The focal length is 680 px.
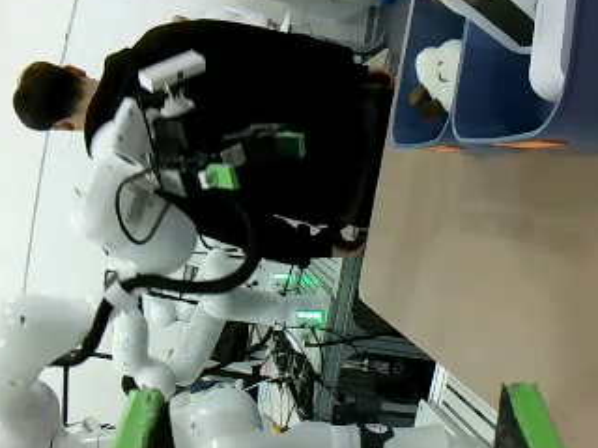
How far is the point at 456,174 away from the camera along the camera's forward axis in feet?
2.670

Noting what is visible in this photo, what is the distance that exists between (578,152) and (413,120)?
268 millimetres

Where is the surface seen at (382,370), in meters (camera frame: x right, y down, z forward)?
(0.311, 0.550, 2.474)

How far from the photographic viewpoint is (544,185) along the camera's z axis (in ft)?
1.937

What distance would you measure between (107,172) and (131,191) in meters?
0.039

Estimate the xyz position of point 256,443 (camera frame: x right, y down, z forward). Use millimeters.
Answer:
(-59, 304, 900)

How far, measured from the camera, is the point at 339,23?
19.988 feet

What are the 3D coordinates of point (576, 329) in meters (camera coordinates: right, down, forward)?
(0.219, 0.084, 0.498)

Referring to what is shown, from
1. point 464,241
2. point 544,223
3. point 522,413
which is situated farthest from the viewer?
point 464,241

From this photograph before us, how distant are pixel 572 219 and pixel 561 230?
0.066ft

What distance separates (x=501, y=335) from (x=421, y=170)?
381 mm

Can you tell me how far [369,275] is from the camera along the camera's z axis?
45.01 inches

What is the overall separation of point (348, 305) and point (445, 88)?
1390 mm

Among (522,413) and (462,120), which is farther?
(462,120)

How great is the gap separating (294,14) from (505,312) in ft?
18.285

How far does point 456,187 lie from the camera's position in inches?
31.73

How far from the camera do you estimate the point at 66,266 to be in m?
4.887

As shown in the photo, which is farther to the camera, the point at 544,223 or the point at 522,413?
the point at 544,223

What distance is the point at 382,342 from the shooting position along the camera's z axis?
2.078 meters

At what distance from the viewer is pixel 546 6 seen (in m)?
0.457

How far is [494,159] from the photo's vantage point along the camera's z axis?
71.2 centimetres

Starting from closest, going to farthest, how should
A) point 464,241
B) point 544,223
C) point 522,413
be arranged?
point 522,413
point 544,223
point 464,241
